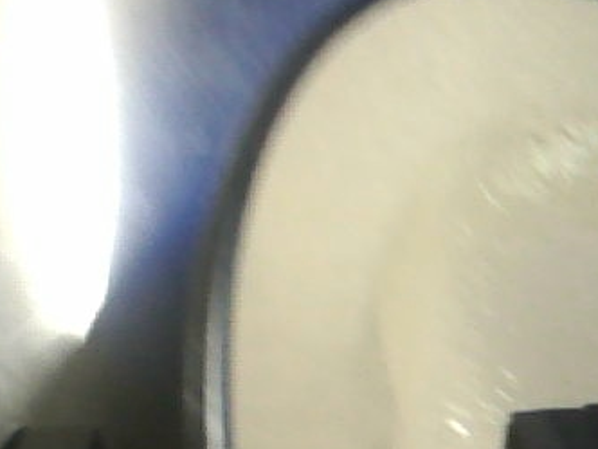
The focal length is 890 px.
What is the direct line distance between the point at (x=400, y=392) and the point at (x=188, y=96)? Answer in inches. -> 3.4 inches
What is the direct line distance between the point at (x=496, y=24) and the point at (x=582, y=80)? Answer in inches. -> 1.3 inches
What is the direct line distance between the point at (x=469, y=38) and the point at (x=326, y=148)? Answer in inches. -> 2.2 inches
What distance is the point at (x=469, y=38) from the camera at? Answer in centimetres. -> 18.9 centimetres
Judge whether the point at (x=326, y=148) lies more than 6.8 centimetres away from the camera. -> yep
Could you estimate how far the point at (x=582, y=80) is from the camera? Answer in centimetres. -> 21.3 centimetres
